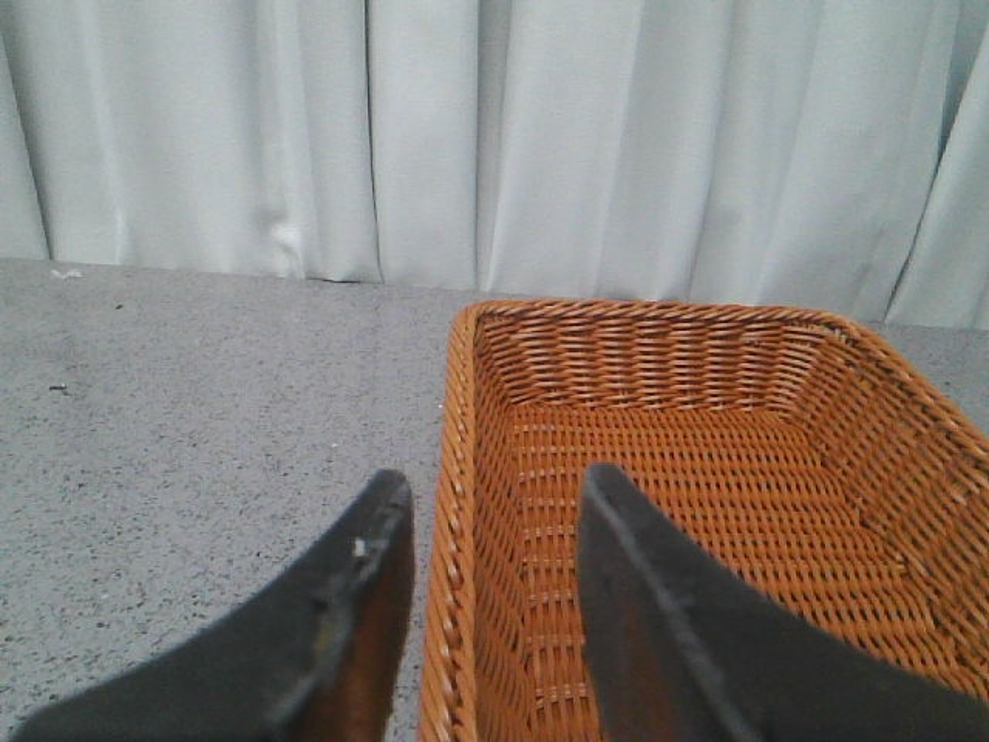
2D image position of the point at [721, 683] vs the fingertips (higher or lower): Lower
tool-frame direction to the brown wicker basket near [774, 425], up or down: Down
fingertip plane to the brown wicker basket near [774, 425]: 302 mm
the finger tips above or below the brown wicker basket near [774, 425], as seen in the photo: Below
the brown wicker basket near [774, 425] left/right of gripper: Right
